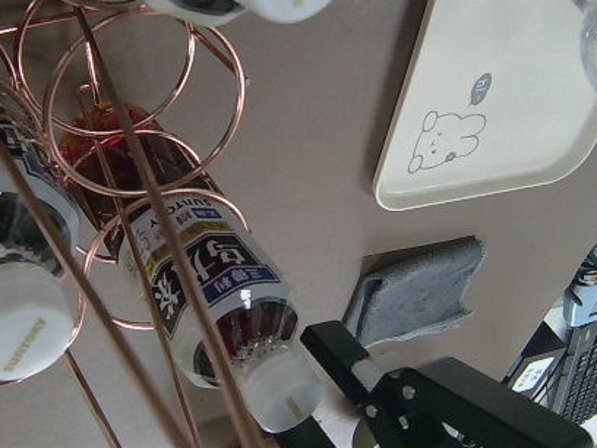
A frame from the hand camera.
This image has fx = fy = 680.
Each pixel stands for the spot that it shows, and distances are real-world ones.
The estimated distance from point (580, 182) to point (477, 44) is 24.6 cm.
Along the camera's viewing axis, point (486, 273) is 72.6 cm out.
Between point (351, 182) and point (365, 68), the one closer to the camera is point (365, 68).
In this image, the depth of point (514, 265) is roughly 74.0 cm.
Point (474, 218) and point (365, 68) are 23.7 cm apart.
